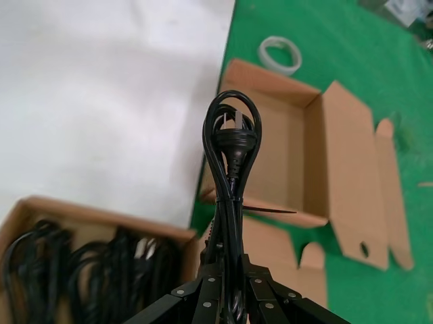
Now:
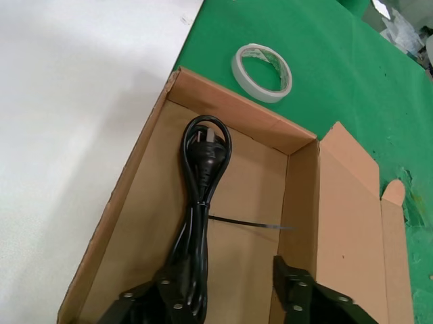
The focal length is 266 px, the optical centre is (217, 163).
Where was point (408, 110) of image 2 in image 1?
[397, 69]
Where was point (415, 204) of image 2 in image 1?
[403, 135]
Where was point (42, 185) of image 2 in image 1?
[170, 131]
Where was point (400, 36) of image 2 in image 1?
[407, 4]
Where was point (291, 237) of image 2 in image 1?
[311, 154]
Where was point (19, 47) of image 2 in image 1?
[141, 60]
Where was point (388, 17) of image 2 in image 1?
out of view
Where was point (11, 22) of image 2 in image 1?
[134, 46]
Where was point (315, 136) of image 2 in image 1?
[320, 91]
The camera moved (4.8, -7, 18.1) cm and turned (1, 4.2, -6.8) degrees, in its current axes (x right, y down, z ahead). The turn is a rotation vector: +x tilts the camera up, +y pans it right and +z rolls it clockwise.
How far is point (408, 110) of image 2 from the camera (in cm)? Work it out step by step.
In image 1: (397, 69)
Lens distortion: small
Without the rotation = (397, 69) rotated by (-1, -4.2, 6.8) degrees = (378, 98)
Shift in x = 378 - 408 = -30 px
Pixels from centre = 378 - 217 = 161 px
Depth = (focal length × move right - pixels from centre × move ahead) / shift = (266 × 4.8 - 161 × 18.1) / (-30) = (1276.8 - 2914.1) / (-30) = -1637.3 / (-30) = 54.6 cm
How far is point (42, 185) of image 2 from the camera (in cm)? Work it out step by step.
In image 1: (170, 131)
Lens distortion: small
Without the rotation = (170, 131) rotated by (-1, -4.2, 6.8) degrees = (154, 129)
Shift in x = 154 - 42 = 112 px
Pixels from centre = 154 - 217 = -63 px
Depth = (focal length × move right - pixels from centre × move ahead) / shift = (266 × 4.8 - (-63) × 18.1) / 112 = (1276.8 - (-1140.3)) / 112 = 2417.1 / 112 = 21.6 cm
